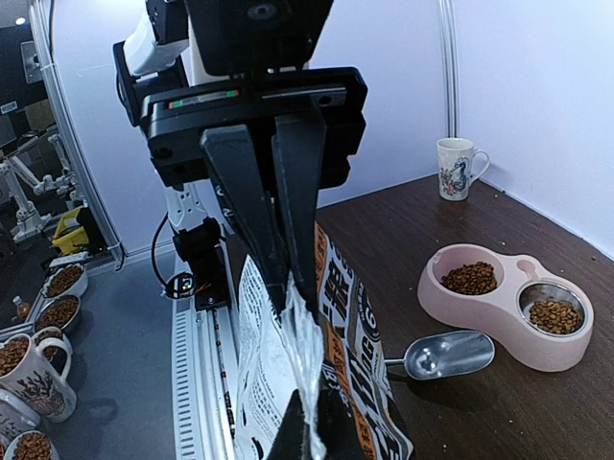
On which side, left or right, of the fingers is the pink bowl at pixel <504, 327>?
right
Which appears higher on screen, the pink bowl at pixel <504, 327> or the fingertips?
the pink bowl at pixel <504, 327>
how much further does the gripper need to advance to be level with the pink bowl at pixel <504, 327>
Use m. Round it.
0.24
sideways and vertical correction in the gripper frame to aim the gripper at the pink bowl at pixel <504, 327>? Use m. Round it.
right 0.27, down 0.20
